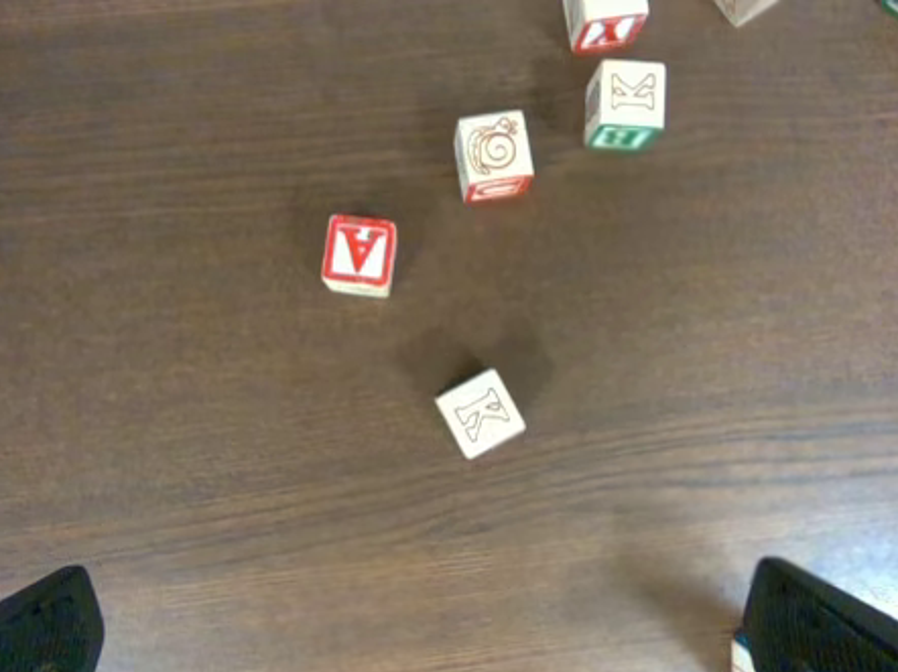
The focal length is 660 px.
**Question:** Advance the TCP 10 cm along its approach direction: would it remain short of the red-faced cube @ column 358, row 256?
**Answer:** yes

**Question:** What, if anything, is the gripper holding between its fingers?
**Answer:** Nothing is held between the fingers.

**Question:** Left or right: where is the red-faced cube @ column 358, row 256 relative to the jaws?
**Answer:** left

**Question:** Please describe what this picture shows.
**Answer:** The picture shows several small cubes marked with letters and pictures scattered across a wood-grained surface, with two dark gripper fingertips visible at the lower corners.

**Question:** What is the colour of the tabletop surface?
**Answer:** The surface is dark brown.

